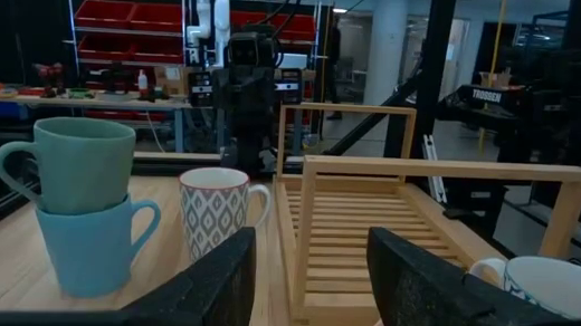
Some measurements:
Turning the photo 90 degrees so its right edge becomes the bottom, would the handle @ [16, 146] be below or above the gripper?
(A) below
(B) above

B

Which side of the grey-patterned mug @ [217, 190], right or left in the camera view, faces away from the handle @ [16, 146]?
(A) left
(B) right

B

